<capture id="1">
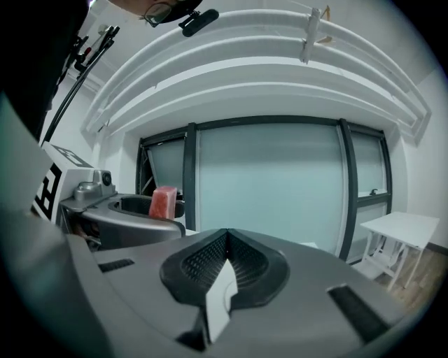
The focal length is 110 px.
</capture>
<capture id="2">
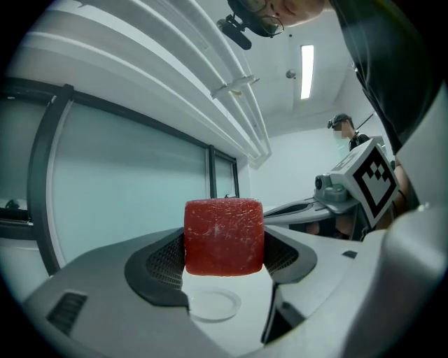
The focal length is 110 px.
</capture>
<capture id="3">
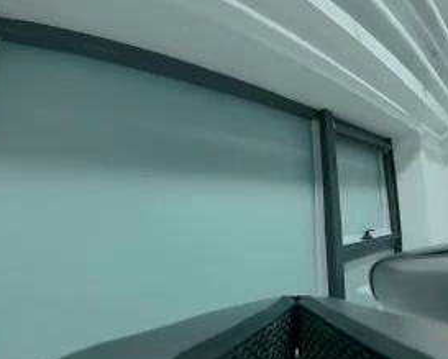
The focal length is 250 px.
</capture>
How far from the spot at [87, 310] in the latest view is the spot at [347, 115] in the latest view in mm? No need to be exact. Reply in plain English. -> Straight-line distance, the spot at [347, 115] in the latest view to the spot at [87, 310] in the latest view: 1480 millimetres.
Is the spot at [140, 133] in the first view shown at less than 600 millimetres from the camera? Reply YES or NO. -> NO
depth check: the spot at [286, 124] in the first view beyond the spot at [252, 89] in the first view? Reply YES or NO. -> YES
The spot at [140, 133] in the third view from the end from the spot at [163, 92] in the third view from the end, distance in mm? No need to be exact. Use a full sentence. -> The vector from the spot at [140, 133] in the third view from the end to the spot at [163, 92] in the third view from the end has a length of 680 millimetres.
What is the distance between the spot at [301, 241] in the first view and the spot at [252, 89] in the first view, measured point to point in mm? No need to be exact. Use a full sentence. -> A string stretched from the spot at [301, 241] in the first view to the spot at [252, 89] in the first view would measure 1344 millimetres.
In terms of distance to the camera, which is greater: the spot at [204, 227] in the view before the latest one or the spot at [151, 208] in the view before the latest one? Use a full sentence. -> Comparing how far the spot at [204, 227] in the view before the latest one and the spot at [151, 208] in the view before the latest one are from the camera, the farther is the spot at [151, 208] in the view before the latest one.
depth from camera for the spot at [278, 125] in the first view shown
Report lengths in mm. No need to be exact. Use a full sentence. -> The distance between the lens and the spot at [278, 125] in the first view shown is 850 millimetres.
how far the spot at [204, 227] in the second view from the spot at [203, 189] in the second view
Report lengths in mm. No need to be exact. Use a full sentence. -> The 3D distance between the spot at [204, 227] in the second view and the spot at [203, 189] in the second view comes to 1264 millimetres.
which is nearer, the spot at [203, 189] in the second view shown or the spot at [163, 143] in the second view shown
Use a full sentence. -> Between the spot at [203, 189] in the second view shown and the spot at [163, 143] in the second view shown, the lens is nearest to the spot at [163, 143] in the second view shown.
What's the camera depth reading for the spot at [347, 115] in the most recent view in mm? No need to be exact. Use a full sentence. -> The camera sees the spot at [347, 115] in the most recent view at a depth of 1268 millimetres.
